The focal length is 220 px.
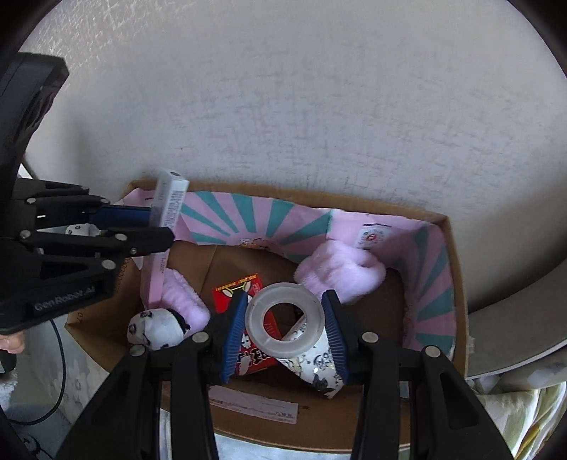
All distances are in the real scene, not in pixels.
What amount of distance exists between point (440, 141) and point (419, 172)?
32 mm

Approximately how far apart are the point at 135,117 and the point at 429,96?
0.22 m

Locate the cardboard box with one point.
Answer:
(457, 283)

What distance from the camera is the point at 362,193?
0.17 metres

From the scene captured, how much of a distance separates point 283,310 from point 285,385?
2.87 inches

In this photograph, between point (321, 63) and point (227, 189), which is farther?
point (227, 189)

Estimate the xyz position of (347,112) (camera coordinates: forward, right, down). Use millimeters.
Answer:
(117, 41, -78)

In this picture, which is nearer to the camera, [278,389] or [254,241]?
[278,389]

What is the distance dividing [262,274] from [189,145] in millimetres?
142

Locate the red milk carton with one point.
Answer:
(273, 328)

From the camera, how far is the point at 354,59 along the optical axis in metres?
0.09

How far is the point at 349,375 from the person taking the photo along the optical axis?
0.06m

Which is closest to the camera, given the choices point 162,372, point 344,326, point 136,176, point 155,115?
point 162,372

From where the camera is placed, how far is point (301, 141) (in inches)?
5.56

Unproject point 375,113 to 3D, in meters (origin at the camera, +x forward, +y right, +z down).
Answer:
(0.113, 0.058, -0.078)

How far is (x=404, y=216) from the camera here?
0.543 feet

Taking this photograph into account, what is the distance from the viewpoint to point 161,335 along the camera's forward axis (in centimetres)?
15.2

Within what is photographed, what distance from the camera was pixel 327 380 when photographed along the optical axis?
5.65 inches

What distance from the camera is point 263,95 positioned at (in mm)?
116
